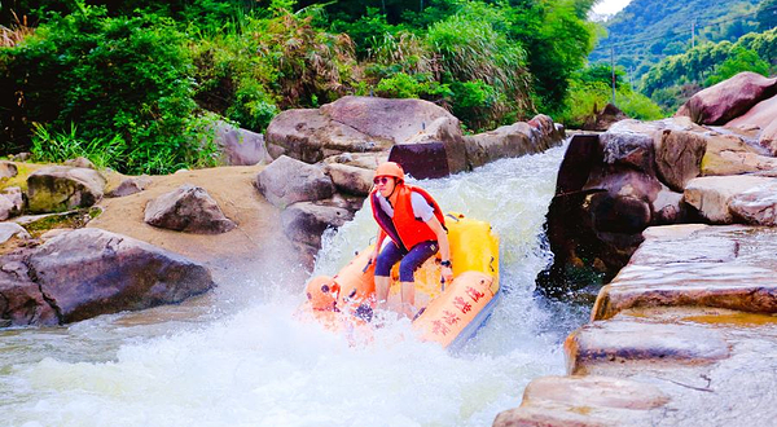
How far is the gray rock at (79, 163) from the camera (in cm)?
746.5
